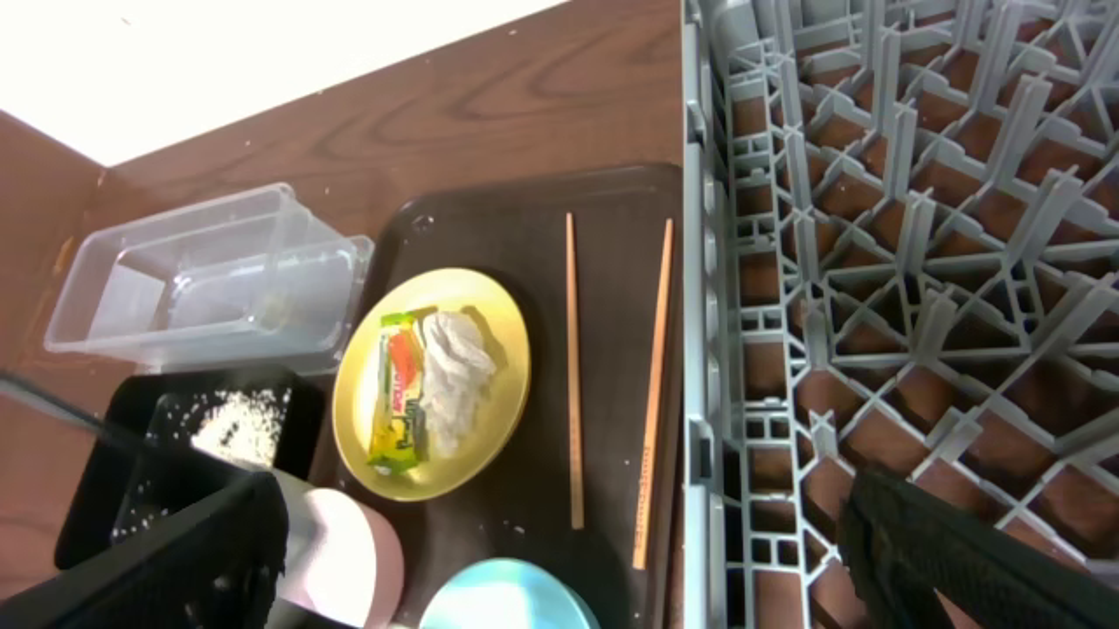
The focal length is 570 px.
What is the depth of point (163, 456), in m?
0.57
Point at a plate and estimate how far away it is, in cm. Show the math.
Pixel: (448, 289)
Endpoints: (378, 494), (486, 277)
Apparent size = √((486 − 378)² + (494 − 277)²) = 242 px
True size ≈ 18.5 cm
Distance = focal length × true size ÷ apparent size = 570 × 18.5 ÷ 242 = 43.6 cm
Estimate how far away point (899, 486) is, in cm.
8.3
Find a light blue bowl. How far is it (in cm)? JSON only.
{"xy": [502, 594], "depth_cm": 34.0}
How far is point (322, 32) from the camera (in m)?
0.63
